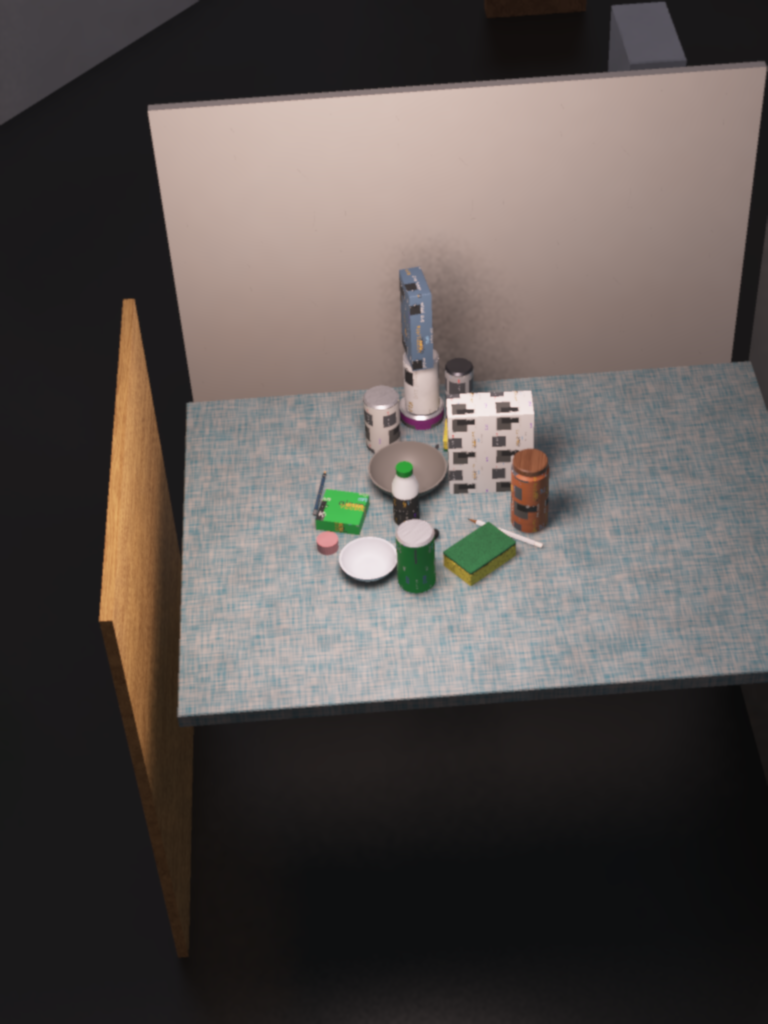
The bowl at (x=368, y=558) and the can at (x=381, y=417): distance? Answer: About 0.28 metres
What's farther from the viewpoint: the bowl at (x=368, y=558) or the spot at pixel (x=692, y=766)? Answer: The spot at pixel (x=692, y=766)
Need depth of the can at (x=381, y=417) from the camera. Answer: About 3.19 metres
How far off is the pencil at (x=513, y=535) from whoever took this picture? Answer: About 3.08 metres
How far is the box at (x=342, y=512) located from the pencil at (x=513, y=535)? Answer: About 0.31 metres
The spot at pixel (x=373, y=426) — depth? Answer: About 3.21 metres
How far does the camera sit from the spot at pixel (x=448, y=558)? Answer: About 3.02 metres
